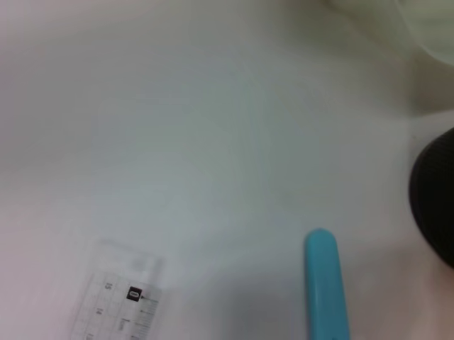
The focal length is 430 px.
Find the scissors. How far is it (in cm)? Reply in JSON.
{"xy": [325, 283], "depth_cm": 19.2}
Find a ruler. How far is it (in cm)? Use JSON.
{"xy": [117, 300], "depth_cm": 17.4}
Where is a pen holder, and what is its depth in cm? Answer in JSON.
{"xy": [434, 195], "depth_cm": 20.1}
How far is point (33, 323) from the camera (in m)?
0.180
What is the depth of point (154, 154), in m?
0.207
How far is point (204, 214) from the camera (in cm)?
20.1
